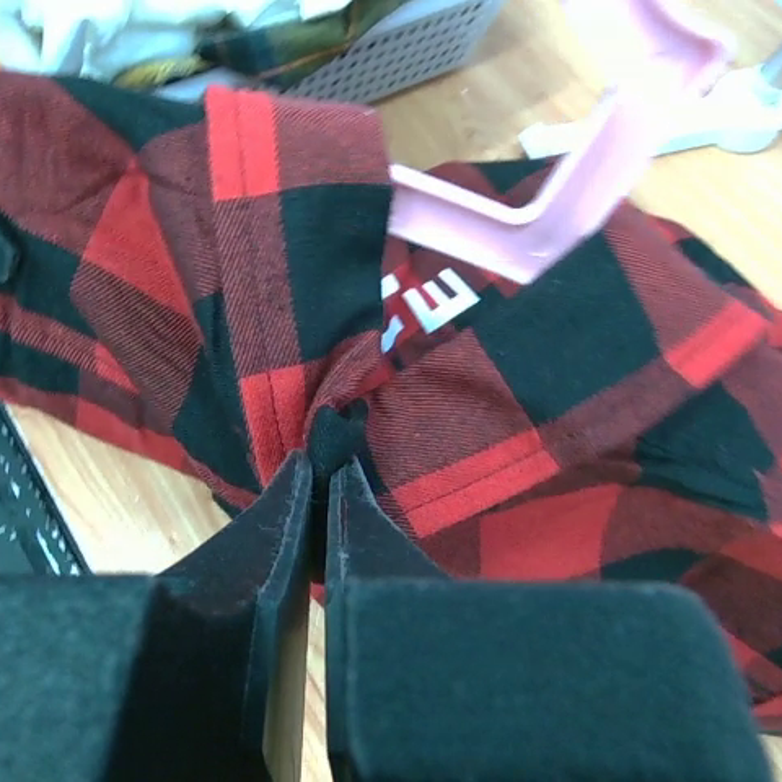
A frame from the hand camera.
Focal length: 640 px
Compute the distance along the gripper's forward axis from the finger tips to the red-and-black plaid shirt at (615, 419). 1.2 cm
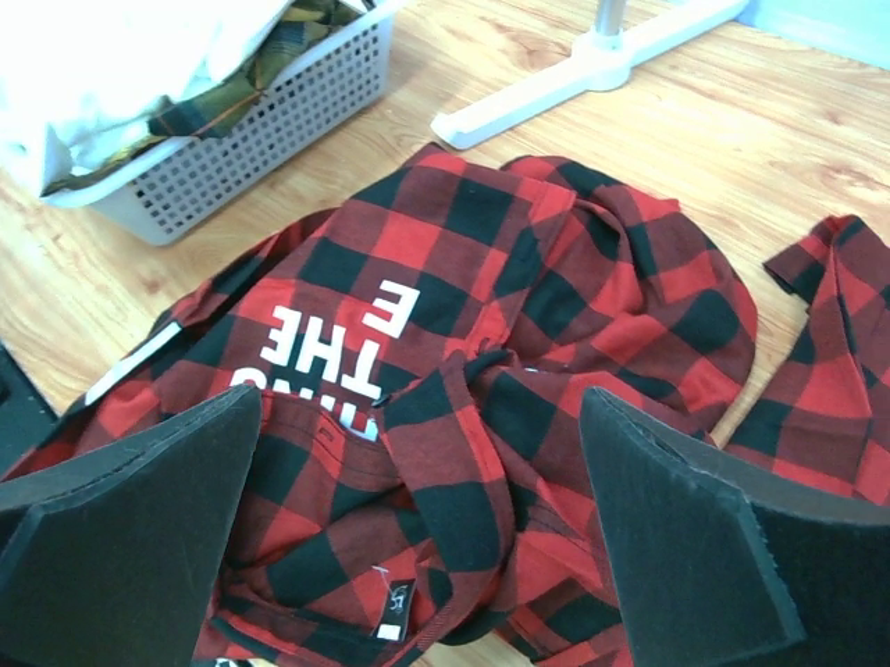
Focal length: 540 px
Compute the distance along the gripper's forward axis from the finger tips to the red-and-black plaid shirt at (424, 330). 14.7 cm
